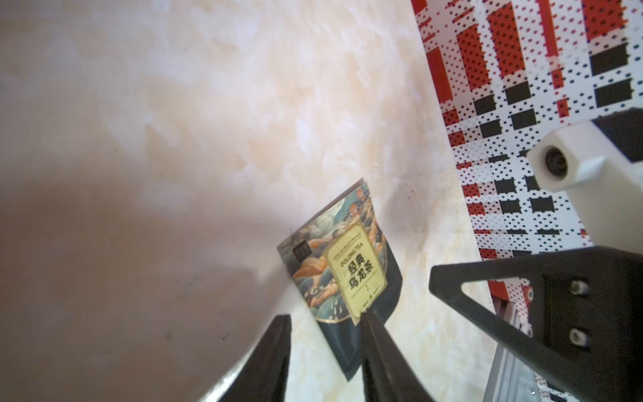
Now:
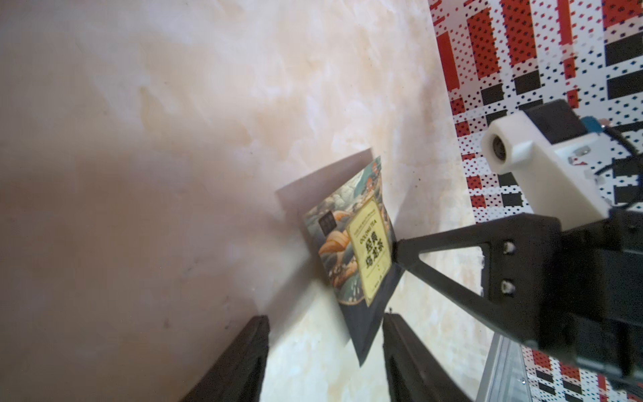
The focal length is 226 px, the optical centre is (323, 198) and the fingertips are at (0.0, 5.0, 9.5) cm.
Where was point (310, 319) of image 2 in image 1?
[304, 331]
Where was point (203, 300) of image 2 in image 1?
[202, 314]
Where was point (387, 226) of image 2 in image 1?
[380, 247]
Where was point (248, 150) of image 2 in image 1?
[243, 174]
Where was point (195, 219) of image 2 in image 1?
[195, 240]
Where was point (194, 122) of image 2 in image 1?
[193, 152]
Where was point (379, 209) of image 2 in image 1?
[366, 232]
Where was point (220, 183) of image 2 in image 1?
[218, 206]
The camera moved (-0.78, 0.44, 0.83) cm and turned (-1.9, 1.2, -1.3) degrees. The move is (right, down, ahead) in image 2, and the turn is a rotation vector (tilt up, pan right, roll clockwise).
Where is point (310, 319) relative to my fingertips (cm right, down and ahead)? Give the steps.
Same point in image 1: (304, 331)
Lens distortion: small, but non-square pixels can throw off triangulation
Depth ≈ 11.8 cm
Right of the camera ≈ -0.7 cm
Down from the camera ≈ 5.9 cm
Offset = (right, down, depth) - fingertips = (-0.7, 5.9, 11.8) - (0.0, 5.0, 9.5) = (-0.7, 0.9, 2.3) cm
Would the fingertips close on that exact spot? no
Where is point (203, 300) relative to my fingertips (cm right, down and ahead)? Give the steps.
Same point in image 1: (202, 314)
Lens distortion: small
Without the rotation = (202, 314) rotated by (1.9, -1.2, 1.3) degrees = (195, 303)
Disparity in x = 195 - 203 = -8 px, too small to triangulate
Depth ≈ 8.6 cm
Right of the camera ≈ -4.6 cm
Down from the camera ≈ 3.7 cm
Offset = (right, down, depth) - fingertips = (-4.6, 3.7, 8.6) - (0.0, 5.0, 9.5) = (-4.6, -1.3, -0.9) cm
Would the fingertips close on that exact spot? maybe
